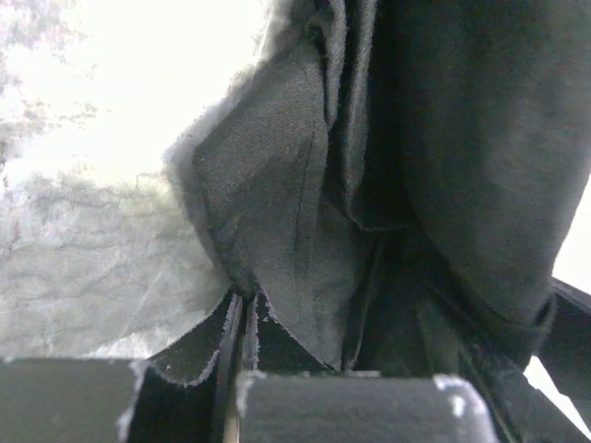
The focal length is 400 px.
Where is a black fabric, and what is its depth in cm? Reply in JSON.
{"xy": [433, 114], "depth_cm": 11.6}
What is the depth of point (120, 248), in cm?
10.7
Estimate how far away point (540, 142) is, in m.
0.10
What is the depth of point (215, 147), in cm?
10.9
